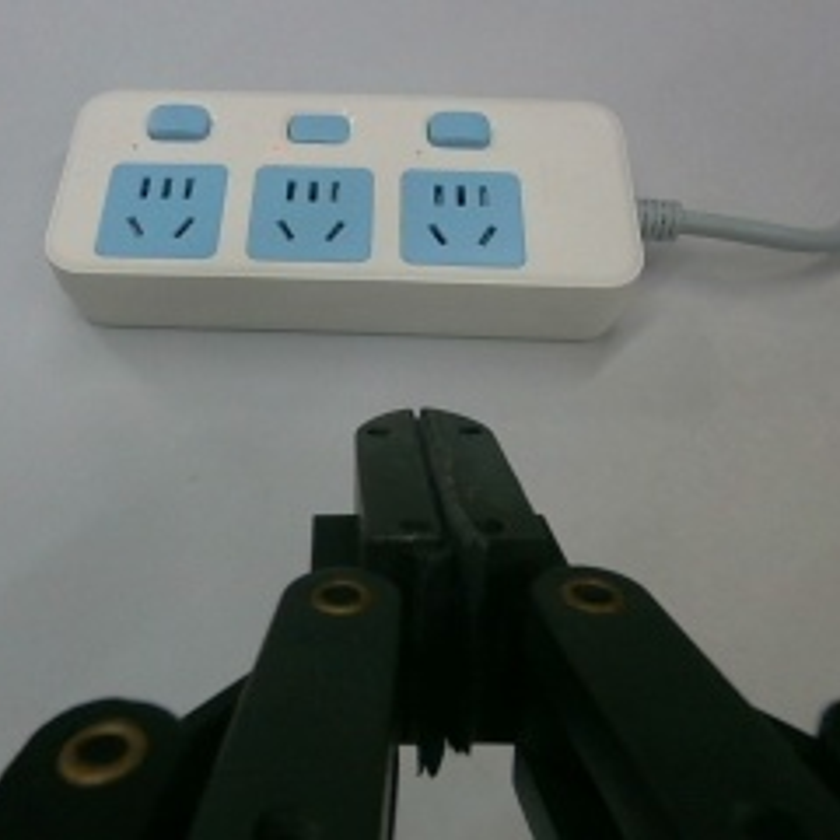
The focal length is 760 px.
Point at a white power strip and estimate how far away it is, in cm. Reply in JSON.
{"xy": [267, 211], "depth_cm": 21.7}
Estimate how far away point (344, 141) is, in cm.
23.0
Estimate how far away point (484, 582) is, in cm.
8.0
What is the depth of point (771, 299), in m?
0.242
